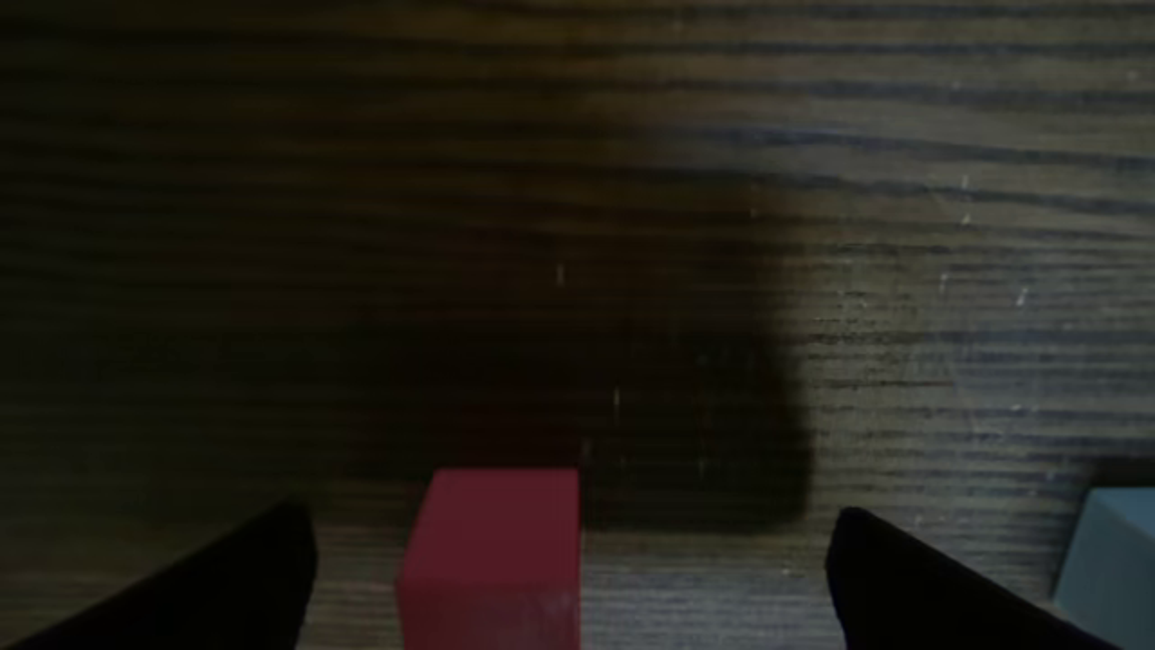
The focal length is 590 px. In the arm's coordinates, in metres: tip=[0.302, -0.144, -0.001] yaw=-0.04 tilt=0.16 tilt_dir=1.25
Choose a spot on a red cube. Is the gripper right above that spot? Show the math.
Red cube: at (489, 549)
Where the gripper would land: (566, 542)
Gap right in the picture ≈ -0.011 m
Gap up in the picture ≈ 0.005 m
Picture right, in the arm's axes = (cos(yaw), sin(yaw)) = (cos(-0.04), sin(-0.04)) = (0.999, -0.040)
Picture up, in the arm's axes = (-sin(yaw), cos(yaw)) = (0.040, 0.999)
Move = gap right × picture right + gap up × picture up = -0.011 × (0.999, -0.040) + 0.005 × (0.040, 0.999) = (-0.011, 0.005) m
Goal = tip + move = (0.302, -0.144) + (-0.011, 0.005) = (0.291, -0.139) m
Length of the move = √((-0.011)² + 0.005²) = 0.012 m
Lined up (within 0.02 m)? 0.012 < 0.02, so yes
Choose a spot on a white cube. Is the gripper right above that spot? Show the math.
White cube: at (1110, 560)
Where the gripper would land: (566, 542)
Gap right in the picture ≈ 0.092 m
Gap up in the picture ≈ -0.005 m
Picture right, in the arm's axes = (cos(yaw), sin(yaw)) = (cos(-0.04), sin(-0.04)) = (0.999, -0.040)
Picture up, in the arm's axes = (-sin(yaw), cos(yaw)) = (0.040, 0.999)
Move = gap right × picture right + gap up × picture up = 0.092 × (0.999, -0.040) + (-0.005) × (0.040, 0.999) = (0.092, -0.009) m
Goal = tip + move = (0.302, -0.144) + (0.092, -0.009) = (0.394, -0.153) m
Length of the move = √(0.092² + (-0.009)²) = 0.092 m
Lined up (within 0.02 m)? 0.092 ≥ 0.02, so no
